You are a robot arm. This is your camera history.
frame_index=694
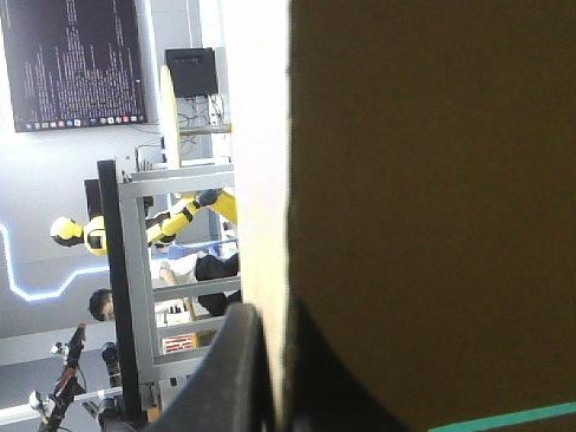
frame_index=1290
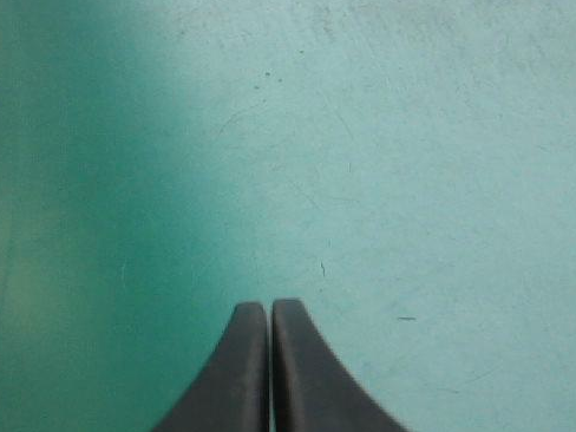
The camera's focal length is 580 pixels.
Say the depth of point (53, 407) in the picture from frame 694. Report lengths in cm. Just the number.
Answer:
188
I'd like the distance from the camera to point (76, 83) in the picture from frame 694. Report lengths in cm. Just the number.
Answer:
532
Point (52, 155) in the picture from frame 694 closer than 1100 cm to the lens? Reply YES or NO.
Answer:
YES
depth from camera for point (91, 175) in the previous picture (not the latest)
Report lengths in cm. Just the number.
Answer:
553
